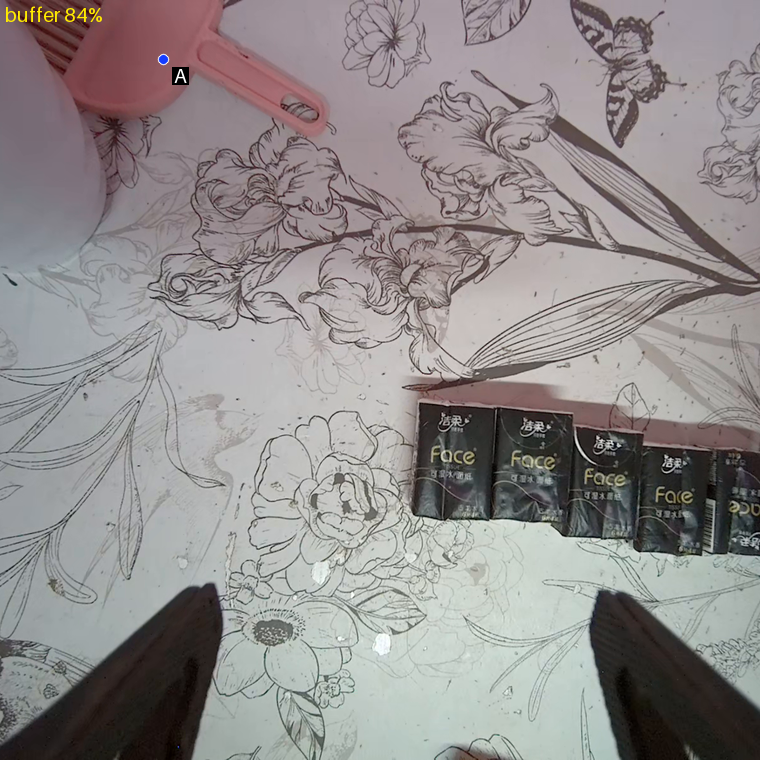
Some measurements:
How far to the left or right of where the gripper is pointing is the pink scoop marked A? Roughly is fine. Left: 0.14 m.
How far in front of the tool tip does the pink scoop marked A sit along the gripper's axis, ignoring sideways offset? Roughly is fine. 0.23 m.
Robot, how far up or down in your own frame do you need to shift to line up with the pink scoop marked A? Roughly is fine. Up: 0.13 m.
